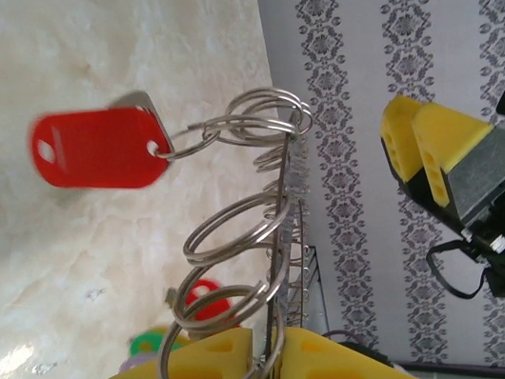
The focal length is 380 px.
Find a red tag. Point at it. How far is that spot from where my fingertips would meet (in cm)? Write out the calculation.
Where the fingertips would meet: at (263, 346), depth ≈ 9.4 cm
Red tag: at (88, 159), depth ≈ 20.2 cm
Ahead = object depth - fingertip depth = 20.2 - 9.4 = 10.8 cm
Right of the fingertips ≈ -9.4 cm
Down from the fingertips ≈ -6.1 cm
Distance = sqrt(ahead^2 + right^2 + down^2) = sqrt(10.8^2 + (-9.4)^2 + (-6.1)^2) = 15.6 cm
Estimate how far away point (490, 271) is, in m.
0.293
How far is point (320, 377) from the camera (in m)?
0.071
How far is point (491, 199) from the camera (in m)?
0.227
